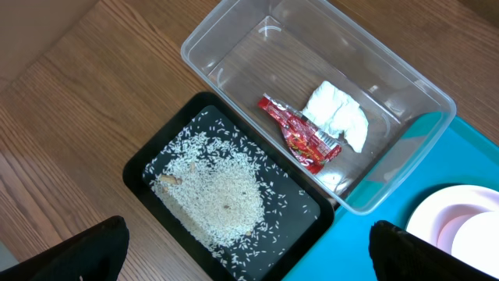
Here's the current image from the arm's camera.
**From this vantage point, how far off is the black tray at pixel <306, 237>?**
37.7cm

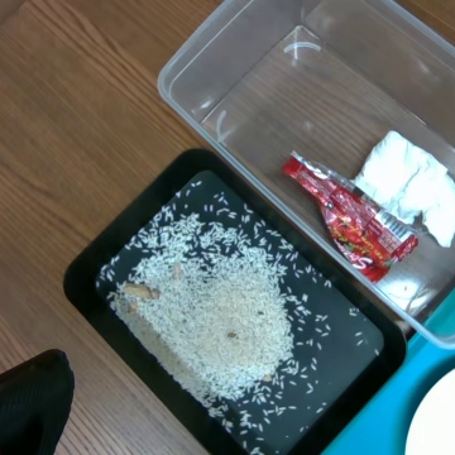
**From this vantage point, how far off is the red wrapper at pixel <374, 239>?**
36.3cm

